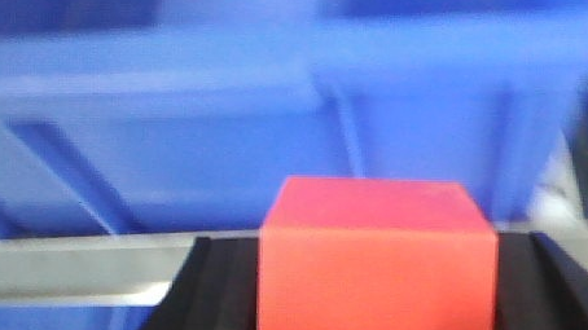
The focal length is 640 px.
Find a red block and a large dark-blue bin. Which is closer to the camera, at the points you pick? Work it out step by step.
Red block: pixel (376, 294), depth: about 9.2 cm
Large dark-blue bin: pixel (211, 7), depth: about 47.4 cm
Comparison: 9.2 < 47.4
Closer: red block
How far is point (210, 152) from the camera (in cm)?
29.4
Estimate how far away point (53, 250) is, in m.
0.36
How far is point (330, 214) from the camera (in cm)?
9.7
